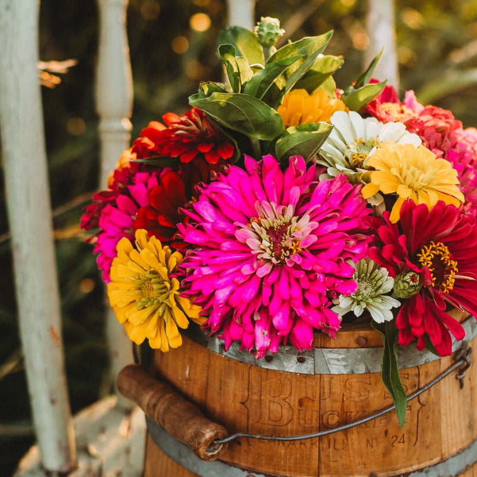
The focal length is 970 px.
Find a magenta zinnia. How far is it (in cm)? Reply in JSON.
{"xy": [272, 252], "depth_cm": 49.8}
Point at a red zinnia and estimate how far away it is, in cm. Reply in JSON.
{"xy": [433, 270], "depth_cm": 51.0}
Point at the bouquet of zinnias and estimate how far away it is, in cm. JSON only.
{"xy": [313, 211], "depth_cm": 50.2}
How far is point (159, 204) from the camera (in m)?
0.53
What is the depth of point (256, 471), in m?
0.55
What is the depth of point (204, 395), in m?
0.56
